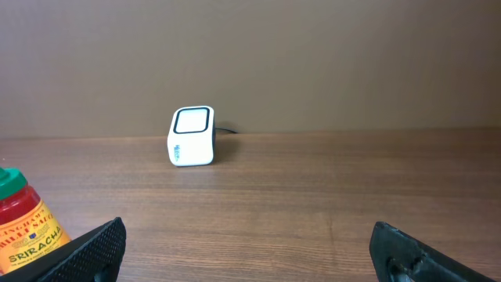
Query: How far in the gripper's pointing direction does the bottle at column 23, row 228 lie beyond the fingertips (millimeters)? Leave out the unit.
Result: 95
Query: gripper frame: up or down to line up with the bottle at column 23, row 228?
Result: down
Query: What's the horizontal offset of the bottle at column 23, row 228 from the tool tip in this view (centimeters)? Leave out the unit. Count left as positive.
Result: 19.6
